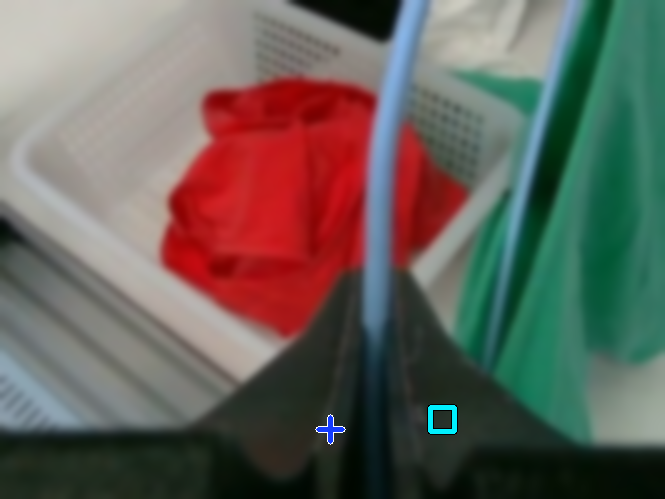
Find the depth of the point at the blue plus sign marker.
3.0 in

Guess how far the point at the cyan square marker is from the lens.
3.1 in

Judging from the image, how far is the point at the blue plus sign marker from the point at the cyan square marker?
0.4 in

